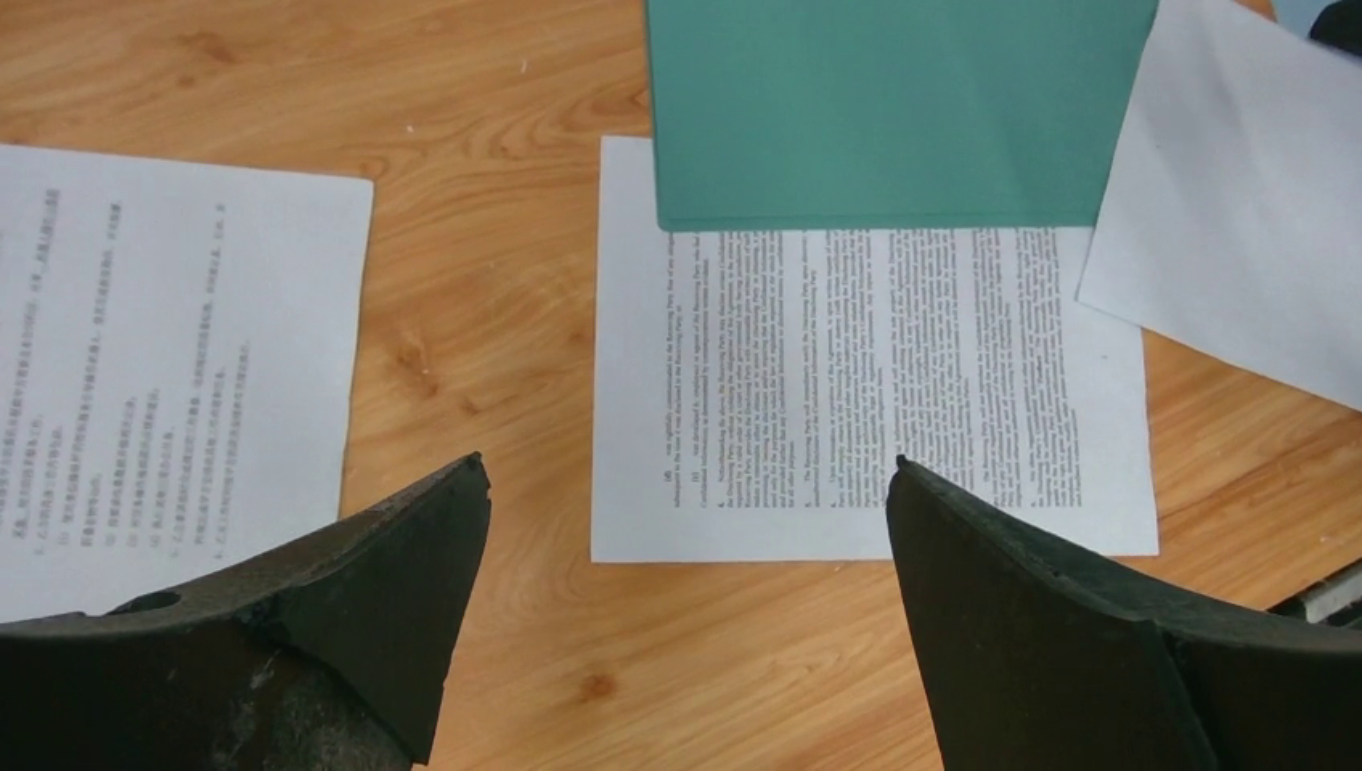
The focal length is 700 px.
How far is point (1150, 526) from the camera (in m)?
0.364
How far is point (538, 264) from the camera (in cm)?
33.6
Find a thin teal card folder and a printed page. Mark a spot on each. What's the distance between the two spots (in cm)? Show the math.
Thin teal card folder: at (858, 113), depth ≈ 36.8 cm
Printed page: at (810, 354), depth ≈ 35.0 cm
Difference across the image ≈ 13.2 cm
Depth difference = 36.8 − 35.0 = 1.8 cm
Straight-line distance = √(difference across the image² + depth difference²) = √(13.2² + 1.8²) = 13.3 cm
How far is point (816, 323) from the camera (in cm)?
35.2
